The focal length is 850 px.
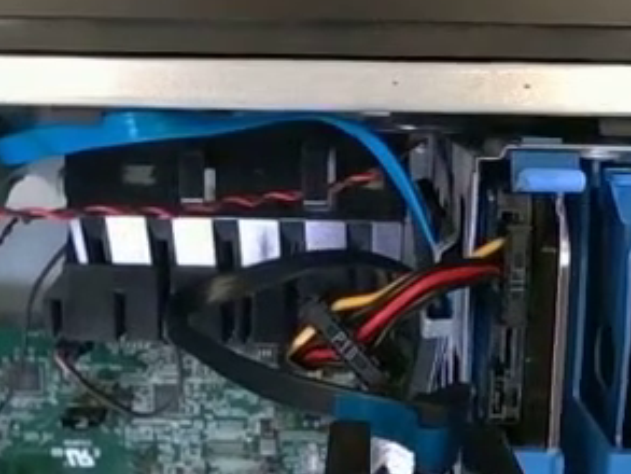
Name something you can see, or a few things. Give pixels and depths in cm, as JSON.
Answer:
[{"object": "disk", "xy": [530, 304], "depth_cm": 20.6}]

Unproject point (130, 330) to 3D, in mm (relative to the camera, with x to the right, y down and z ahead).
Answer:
(-60, 30, 278)

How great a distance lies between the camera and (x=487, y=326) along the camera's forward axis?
21.2 cm

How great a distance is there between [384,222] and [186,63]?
0.10 metres

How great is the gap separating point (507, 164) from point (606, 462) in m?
0.08

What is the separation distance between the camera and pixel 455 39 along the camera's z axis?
0.589ft

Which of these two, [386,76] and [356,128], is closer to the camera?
[386,76]

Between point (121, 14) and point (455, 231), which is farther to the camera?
point (455, 231)

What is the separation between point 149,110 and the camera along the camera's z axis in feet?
0.64

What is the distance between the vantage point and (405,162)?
25.0cm

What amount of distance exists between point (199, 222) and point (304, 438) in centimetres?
13.6

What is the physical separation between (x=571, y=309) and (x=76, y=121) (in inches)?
5.74

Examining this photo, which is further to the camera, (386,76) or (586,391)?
(586,391)

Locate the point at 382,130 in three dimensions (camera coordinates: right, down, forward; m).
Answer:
(0.018, -0.029, 0.228)

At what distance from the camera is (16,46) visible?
0.613 feet

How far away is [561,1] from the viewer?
0.576 feet

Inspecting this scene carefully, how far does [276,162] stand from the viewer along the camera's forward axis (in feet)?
0.82

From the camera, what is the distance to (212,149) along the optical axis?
253 millimetres
